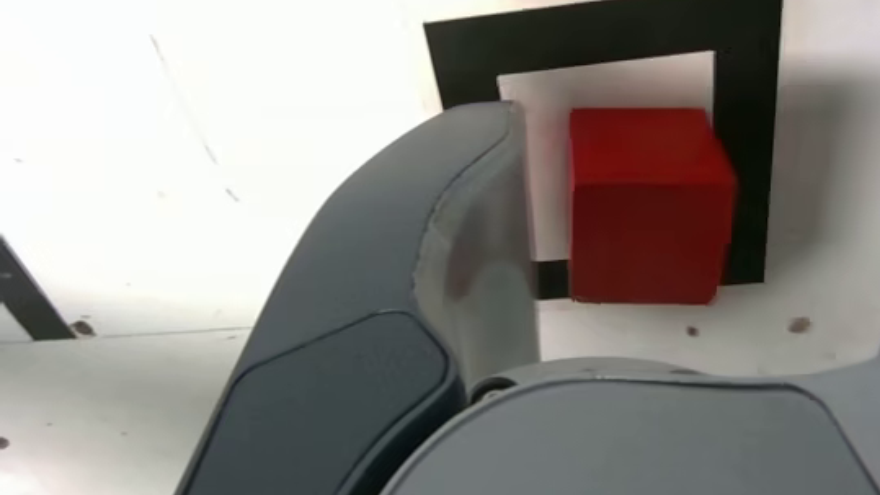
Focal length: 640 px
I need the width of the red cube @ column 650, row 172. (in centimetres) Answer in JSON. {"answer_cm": 3.9}
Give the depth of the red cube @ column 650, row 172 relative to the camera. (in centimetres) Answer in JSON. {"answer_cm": 15.8}
